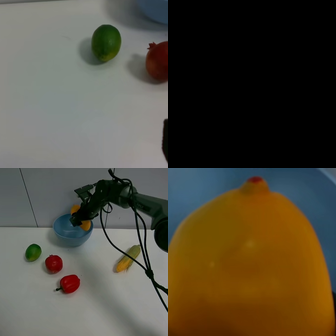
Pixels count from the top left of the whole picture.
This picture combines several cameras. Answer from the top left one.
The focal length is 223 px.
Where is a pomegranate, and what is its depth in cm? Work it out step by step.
Position in the image: (166, 61)
Endpoints: (167, 41), (167, 81)
Size in pixels = 81 - 41 = 40 px
Physical size: about 7.3 cm
Depth = focal length * physical size / size in pixels = 223 * 7.3 / 40 = 40.7 cm
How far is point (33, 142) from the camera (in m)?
0.367
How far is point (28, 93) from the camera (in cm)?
43.3
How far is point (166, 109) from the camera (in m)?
0.403
